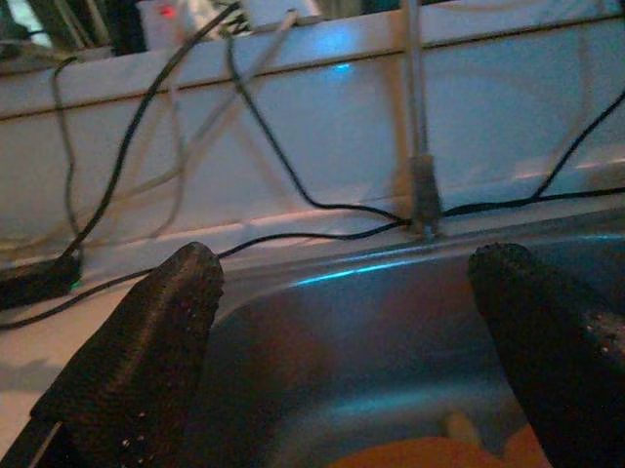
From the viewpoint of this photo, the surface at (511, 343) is 8.4 centimetres away.
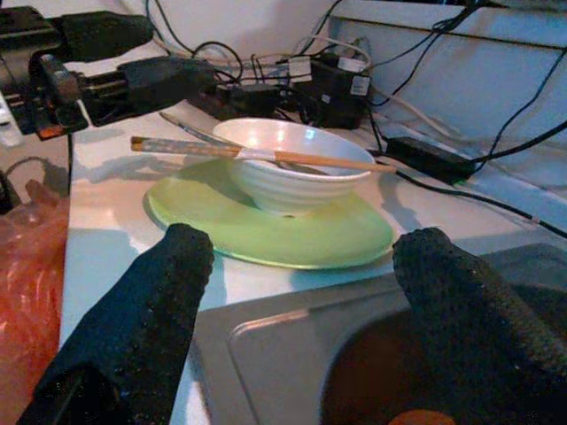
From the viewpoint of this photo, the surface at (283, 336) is 22.6 centimetres away.
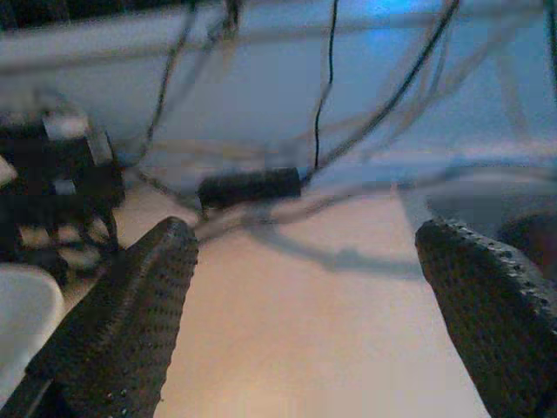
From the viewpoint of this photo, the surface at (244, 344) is 23.2 centimetres away.
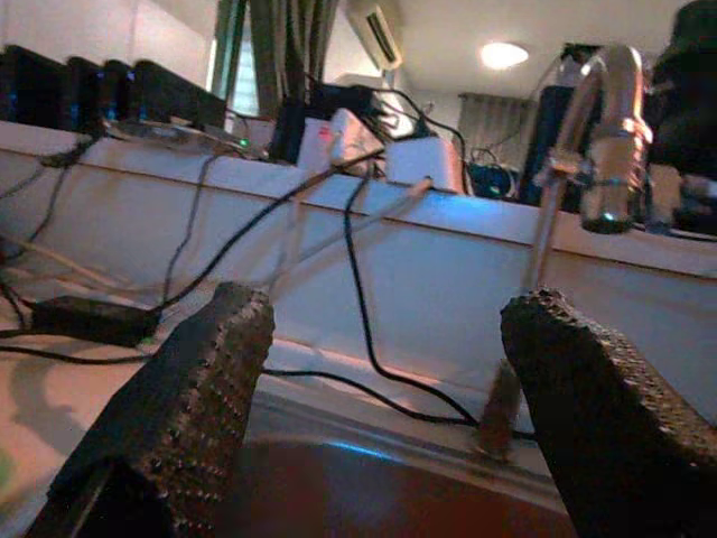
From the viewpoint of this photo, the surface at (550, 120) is 51.0 centimetres away.
